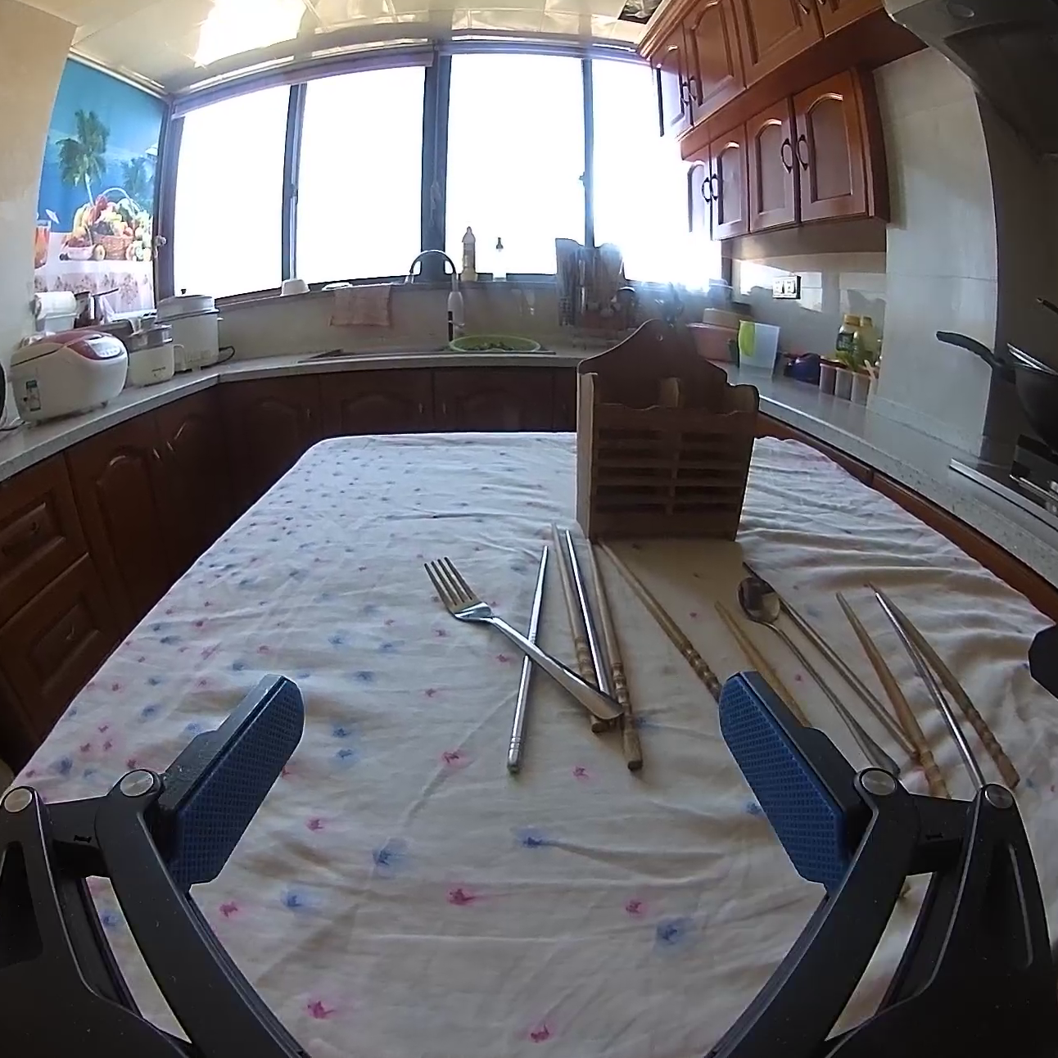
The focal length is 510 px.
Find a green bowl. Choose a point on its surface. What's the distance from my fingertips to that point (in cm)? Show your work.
Where the fingertips would meet: at (507, 663), depth ≈ 13.1 cm
Green bowl: at (502, 346), depth ≈ 153.1 cm
Ahead = object depth - fingertip depth = 153.1 - 13.1 = 140.0 cm
Right of the fingertips ≈ -1.9 cm
Down from the fingertips ≈ -62.0 cm
Total distance = √(ahead² + right² + down²) = √(140.0² + (-1.9)² + (-62.0)²) = 153.1 cm
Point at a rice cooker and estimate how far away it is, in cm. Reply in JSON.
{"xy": [193, 316], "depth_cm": 149.3}
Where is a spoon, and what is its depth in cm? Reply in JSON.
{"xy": [757, 598], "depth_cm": 30.8}
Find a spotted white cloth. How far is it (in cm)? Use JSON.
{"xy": [407, 897], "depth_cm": 14.4}
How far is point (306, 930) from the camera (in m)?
0.125
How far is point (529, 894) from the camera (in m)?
0.148
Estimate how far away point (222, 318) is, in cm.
177.5
